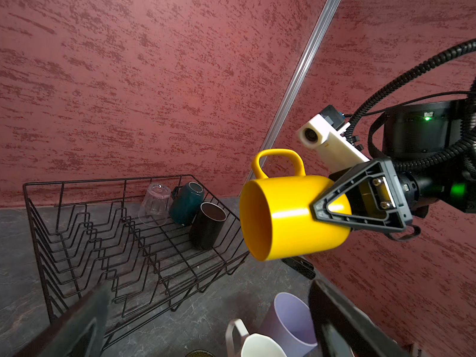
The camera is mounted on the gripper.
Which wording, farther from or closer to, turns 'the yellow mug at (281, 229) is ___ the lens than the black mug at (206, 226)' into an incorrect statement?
farther from
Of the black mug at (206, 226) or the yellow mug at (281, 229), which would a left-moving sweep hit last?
the black mug
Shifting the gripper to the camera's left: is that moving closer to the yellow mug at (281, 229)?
no
